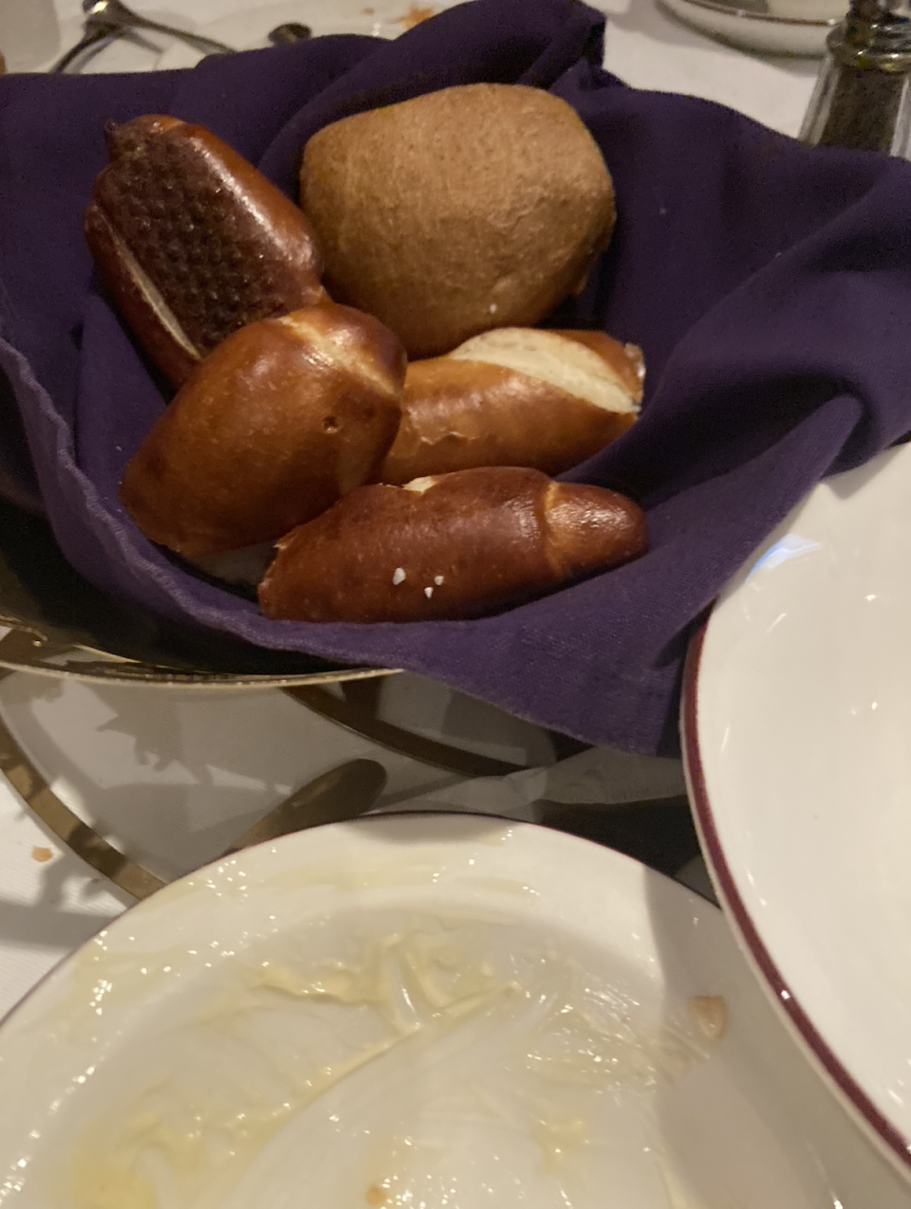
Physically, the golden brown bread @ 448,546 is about 93 mm in length.
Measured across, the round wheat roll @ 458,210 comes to 84 mm.
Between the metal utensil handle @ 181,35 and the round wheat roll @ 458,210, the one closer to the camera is the round wheat roll.
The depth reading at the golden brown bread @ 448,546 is 263 mm.
